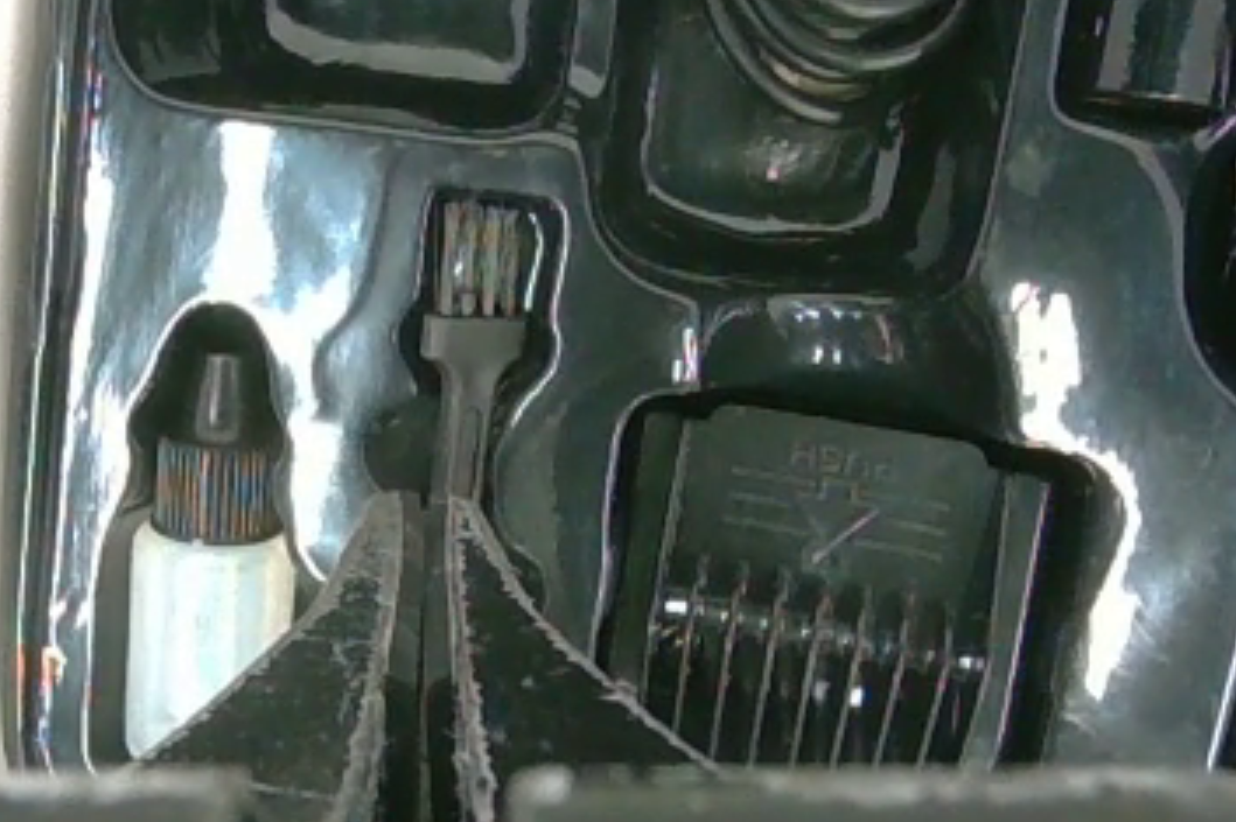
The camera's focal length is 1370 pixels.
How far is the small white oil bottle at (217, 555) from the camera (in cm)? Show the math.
Physical size ≈ 2.0 cm
Edge pixels: (131, 552), (292, 558)
Size in the image = √((292 − 131)² + (558 − 552)²) = 161 px
Depth = focal length × physical size ÷ size in the image = 1370 × 2.0 ÷ 161 = 17.0 cm
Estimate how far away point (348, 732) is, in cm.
8.5
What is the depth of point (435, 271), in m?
0.156
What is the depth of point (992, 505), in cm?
15.7
